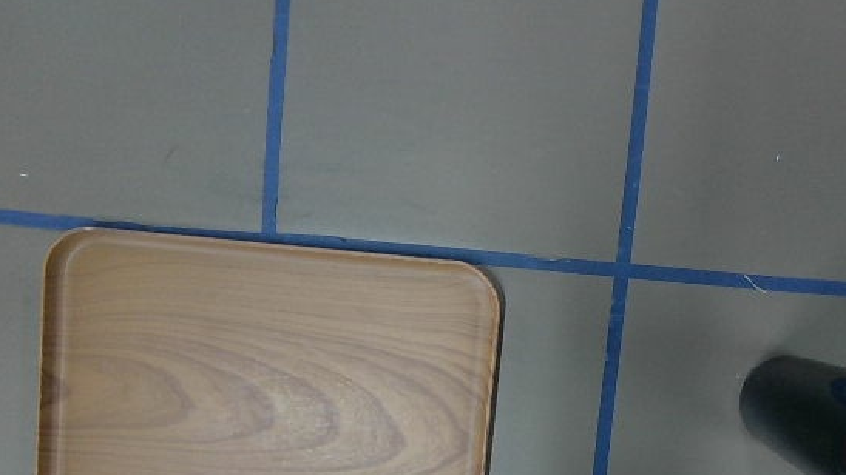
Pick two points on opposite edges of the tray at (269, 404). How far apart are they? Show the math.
Physical size ≈ 31.3 cm
Edge pixels: (42, 382), (489, 425)
Size in the image = √((489 − 42)² + (425 − 382)²) = 449 px
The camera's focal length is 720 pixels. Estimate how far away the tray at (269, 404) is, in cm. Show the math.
Depth = focal length × physical size ÷ size in the image = 720 × 31.3 ÷ 449 = 50.2 cm
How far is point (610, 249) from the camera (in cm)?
49.1
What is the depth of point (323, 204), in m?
0.489
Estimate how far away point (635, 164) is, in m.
0.486
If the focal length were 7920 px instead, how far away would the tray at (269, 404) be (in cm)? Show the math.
Depth = focal length × physical size ÷ size in the image = 7920 × 31.3 ÷ 449 = 552.1 cm
